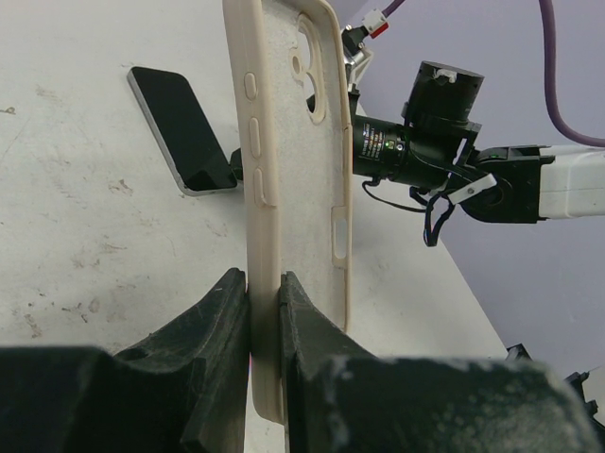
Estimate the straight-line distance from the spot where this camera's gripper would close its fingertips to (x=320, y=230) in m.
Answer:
0.03

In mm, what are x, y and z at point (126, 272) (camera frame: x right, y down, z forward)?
(-128, 33, 289)

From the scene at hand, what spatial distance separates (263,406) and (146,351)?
65 mm

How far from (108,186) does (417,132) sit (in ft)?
0.91

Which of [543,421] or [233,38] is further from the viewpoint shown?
[233,38]

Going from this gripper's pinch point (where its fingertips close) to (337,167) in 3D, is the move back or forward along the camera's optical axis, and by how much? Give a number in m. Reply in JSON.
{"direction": "forward", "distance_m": 0.030}

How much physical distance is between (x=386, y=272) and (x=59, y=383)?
1.797ft

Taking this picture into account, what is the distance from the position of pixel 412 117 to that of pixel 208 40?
315 mm

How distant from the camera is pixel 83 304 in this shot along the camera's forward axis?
257 mm

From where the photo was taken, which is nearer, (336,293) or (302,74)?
(302,74)

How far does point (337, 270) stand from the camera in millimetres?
184

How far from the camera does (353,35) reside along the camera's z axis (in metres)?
0.39

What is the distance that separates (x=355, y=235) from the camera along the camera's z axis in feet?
1.81

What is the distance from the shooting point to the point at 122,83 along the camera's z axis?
0.38m

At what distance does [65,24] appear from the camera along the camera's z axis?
1.215 ft

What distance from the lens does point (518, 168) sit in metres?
0.36

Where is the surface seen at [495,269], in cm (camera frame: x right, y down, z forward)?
(35.2, 7.9, 76.5)

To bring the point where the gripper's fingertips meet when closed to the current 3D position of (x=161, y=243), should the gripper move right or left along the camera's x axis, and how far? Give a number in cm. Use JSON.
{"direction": "left", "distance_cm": 10.0}

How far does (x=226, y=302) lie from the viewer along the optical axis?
0.11 m

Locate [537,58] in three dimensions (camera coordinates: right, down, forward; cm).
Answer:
(38.9, -27.8, 70.1)

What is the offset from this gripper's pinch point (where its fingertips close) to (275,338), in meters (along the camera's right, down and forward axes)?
(0.006, 0.015, -0.025)

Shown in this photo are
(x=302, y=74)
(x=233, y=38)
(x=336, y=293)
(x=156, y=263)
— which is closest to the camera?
(x=233, y=38)

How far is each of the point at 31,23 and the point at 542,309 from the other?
2.698 feet

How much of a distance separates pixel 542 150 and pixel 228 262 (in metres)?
0.30

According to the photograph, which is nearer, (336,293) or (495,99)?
(336,293)

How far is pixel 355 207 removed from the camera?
23.34 inches

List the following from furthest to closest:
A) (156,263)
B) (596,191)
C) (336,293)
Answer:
(596,191) > (156,263) > (336,293)
